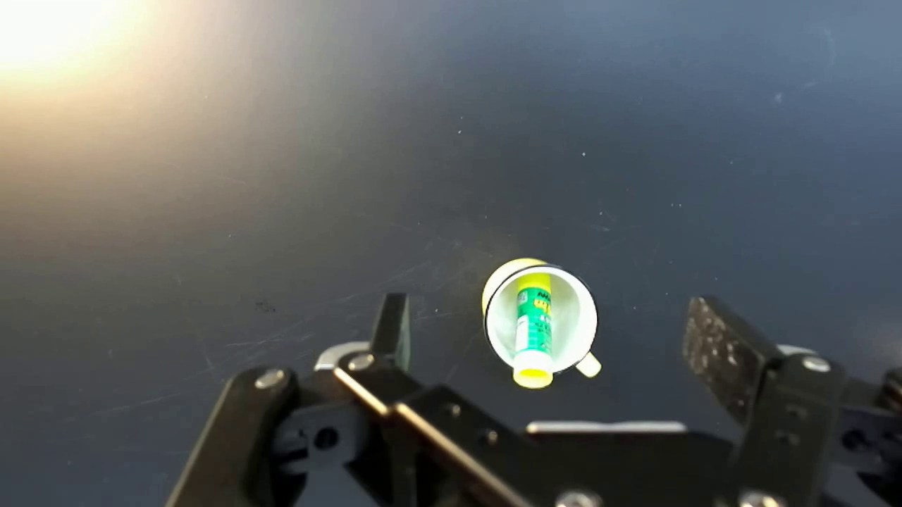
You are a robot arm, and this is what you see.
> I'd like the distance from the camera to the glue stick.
I'd estimate 15.9 in.
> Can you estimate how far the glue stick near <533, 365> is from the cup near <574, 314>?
That's roughly 2.8 in.
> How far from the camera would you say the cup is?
About 17.7 in.
